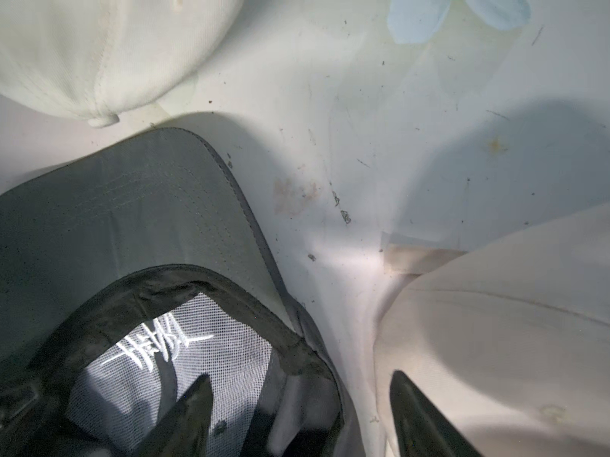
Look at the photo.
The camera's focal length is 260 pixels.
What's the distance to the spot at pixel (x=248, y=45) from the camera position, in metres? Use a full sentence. The spot at pixel (x=248, y=45) has a depth from the camera of 0.168 metres.
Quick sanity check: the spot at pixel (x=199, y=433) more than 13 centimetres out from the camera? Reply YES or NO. NO.
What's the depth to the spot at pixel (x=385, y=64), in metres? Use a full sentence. The distance between the lens and the spot at pixel (x=385, y=64) is 0.170 metres.
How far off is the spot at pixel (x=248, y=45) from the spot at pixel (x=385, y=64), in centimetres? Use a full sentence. The real-world distance between the spot at pixel (x=385, y=64) and the spot at pixel (x=248, y=45) is approximately 8.9 centimetres.
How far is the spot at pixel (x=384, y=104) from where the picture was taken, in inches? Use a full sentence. The spot at pixel (x=384, y=104) lies at roughly 6.7 inches from the camera.
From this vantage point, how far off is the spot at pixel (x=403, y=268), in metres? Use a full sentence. The spot at pixel (x=403, y=268) has a depth from the camera of 0.168 metres.
